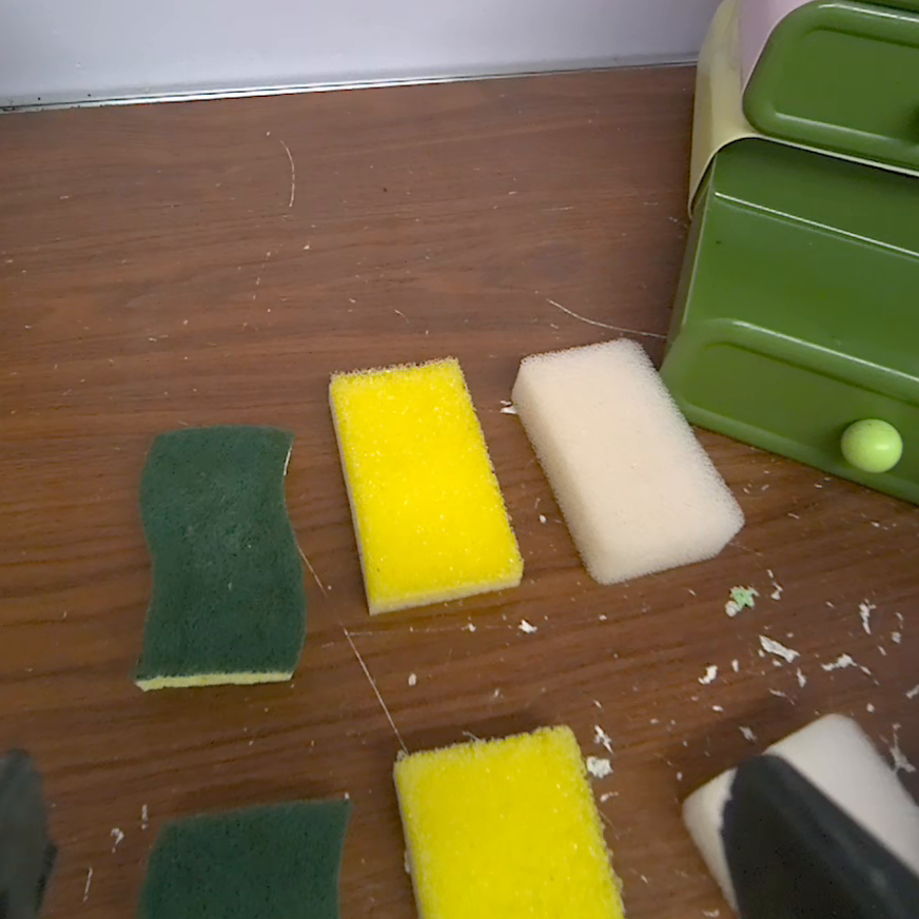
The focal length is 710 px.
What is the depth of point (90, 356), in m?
0.391
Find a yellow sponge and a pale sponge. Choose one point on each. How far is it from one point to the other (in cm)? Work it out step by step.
Yellow sponge: at (438, 548), depth ≈ 31.7 cm
Pale sponge: at (649, 508), depth ≈ 33.0 cm
Gap in the image plane ≈ 10.0 cm
Depth gap = 33.0 − 31.7 = 1.3 cm
Total distance = √(gap in the image plane² + depth gap²) = √(10.0² + 1.3²) = 10.1 cm
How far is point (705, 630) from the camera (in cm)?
32.1
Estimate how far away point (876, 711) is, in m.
0.304
